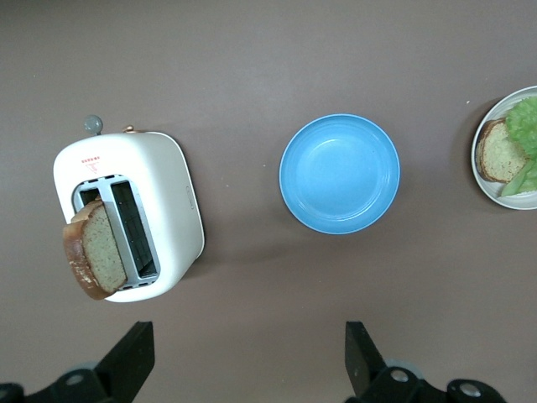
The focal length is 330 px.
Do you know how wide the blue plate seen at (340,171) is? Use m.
approx. 0.20 metres

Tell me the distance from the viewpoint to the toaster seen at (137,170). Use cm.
approx. 40 centimetres

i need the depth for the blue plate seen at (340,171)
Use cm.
approx. 55 centimetres

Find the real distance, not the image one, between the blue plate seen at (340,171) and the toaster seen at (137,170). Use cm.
approx. 32 centimetres

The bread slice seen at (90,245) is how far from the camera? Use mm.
approx. 365 millimetres

